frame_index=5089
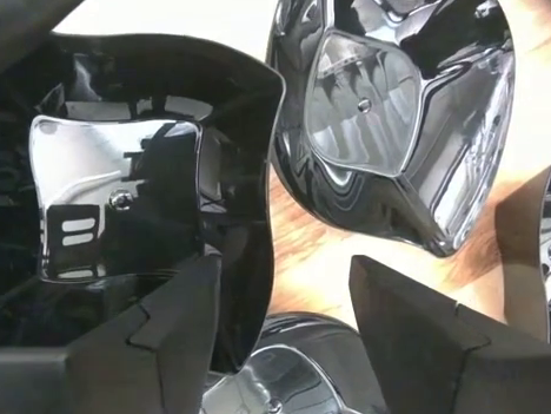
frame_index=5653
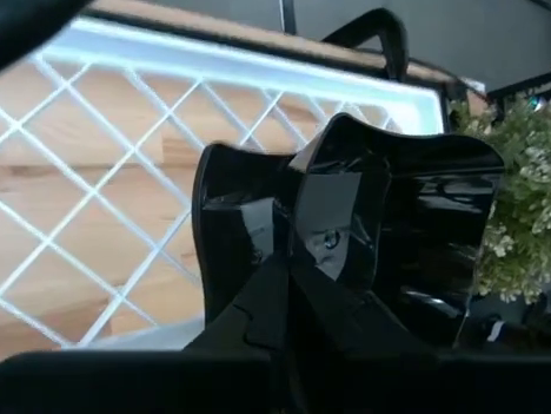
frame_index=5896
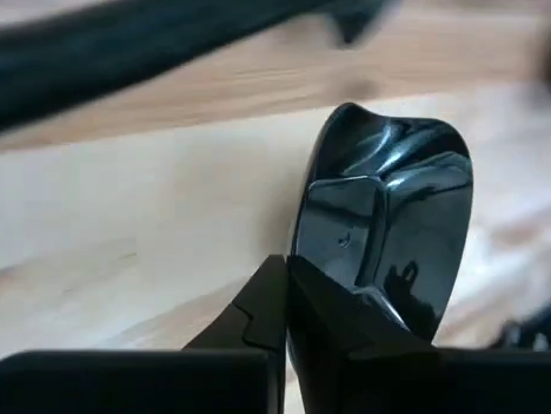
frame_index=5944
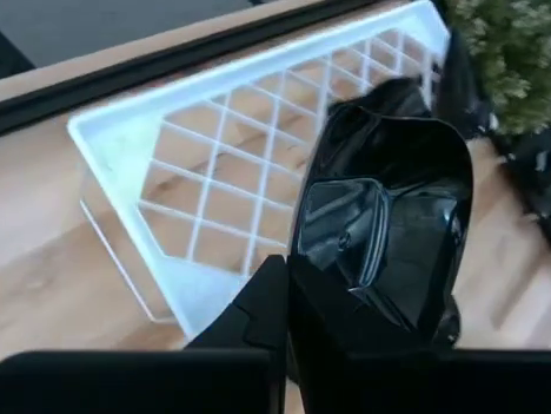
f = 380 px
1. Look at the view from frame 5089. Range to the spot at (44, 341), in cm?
10.7
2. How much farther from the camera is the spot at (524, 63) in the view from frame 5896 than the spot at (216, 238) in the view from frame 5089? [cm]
16.5
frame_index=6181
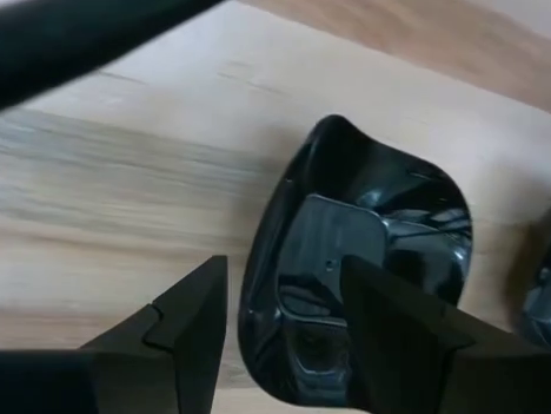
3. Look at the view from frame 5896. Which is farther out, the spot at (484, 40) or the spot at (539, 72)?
spot at (539, 72)
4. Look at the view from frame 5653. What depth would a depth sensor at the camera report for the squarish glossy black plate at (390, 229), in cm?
14.9
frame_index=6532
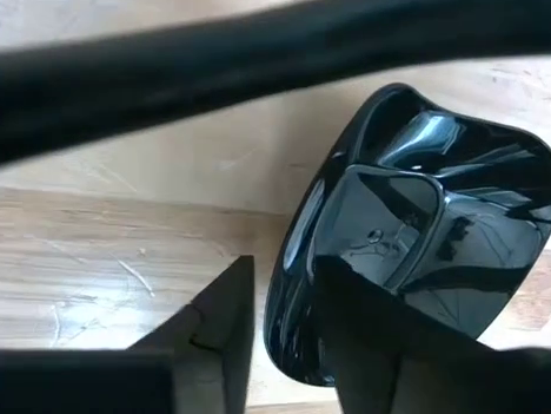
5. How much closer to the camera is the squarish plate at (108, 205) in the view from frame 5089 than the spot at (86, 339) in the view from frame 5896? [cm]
5.2
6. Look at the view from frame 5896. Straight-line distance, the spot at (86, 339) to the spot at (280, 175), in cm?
12.2
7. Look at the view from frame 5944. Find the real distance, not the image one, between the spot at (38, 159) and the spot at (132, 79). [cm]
11.2
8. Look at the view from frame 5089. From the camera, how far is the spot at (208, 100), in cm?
11.5
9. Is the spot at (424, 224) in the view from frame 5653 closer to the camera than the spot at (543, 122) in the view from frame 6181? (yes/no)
yes
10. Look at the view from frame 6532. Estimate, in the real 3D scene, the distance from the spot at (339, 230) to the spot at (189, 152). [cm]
4.2
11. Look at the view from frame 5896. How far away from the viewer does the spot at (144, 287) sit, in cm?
17.8
